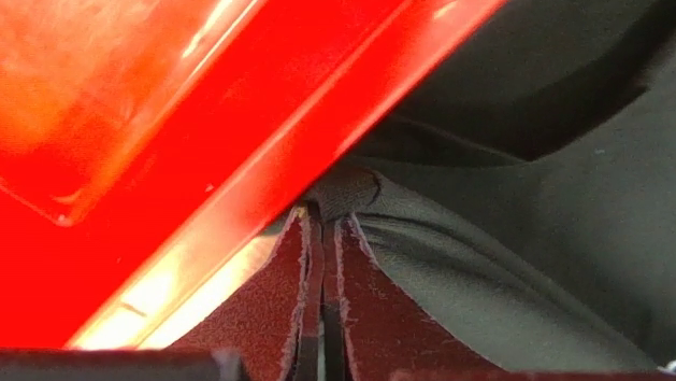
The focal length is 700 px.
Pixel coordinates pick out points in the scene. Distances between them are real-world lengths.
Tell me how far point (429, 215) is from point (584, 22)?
0.260 feet

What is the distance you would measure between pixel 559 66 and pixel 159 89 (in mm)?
123

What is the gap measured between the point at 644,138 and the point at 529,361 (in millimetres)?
92

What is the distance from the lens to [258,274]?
0.347ft

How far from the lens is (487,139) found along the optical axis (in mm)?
224

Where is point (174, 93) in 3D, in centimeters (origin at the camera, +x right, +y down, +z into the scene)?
(-5.1, -3.0, 21.4)

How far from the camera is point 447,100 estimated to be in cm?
21.6

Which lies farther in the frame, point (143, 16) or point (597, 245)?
point (597, 245)

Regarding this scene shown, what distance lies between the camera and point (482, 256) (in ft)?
0.809

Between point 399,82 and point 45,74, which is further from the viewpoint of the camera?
point 45,74

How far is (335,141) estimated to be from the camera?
0.137 metres

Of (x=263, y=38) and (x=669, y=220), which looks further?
(x=669, y=220)

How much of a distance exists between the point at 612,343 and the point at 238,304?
21.3 cm

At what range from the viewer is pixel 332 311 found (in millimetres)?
93

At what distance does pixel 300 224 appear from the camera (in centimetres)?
13.2

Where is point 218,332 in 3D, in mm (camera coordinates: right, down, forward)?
(-14, 17, 84)

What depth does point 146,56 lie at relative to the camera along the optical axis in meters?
0.208

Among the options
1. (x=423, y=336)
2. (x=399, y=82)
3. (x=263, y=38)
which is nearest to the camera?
(x=423, y=336)

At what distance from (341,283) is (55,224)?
0.166 metres

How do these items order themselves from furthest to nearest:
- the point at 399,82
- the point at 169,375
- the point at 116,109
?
the point at 116,109
the point at 399,82
the point at 169,375

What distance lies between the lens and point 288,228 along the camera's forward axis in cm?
13.1

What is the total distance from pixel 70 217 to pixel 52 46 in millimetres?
62

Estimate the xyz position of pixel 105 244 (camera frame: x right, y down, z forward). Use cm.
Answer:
(-7.2, 1.7, 21.6)
